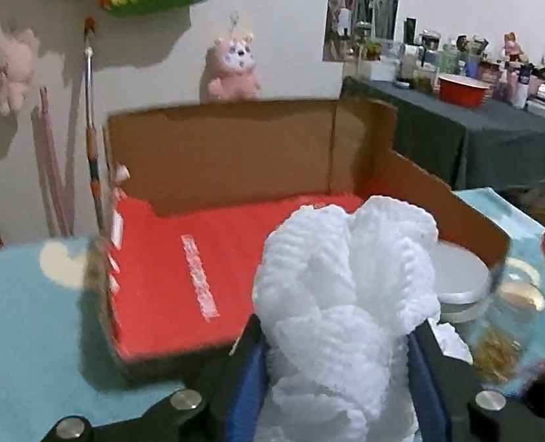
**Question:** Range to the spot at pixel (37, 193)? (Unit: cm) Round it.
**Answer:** 126 cm

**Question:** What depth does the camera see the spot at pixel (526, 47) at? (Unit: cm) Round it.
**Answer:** 156 cm

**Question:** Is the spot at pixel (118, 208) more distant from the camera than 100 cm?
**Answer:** No

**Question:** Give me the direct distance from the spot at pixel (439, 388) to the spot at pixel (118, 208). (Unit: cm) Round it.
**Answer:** 41 cm

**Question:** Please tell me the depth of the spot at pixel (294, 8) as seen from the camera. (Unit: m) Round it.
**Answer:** 1.24 m

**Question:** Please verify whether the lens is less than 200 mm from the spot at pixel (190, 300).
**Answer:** No

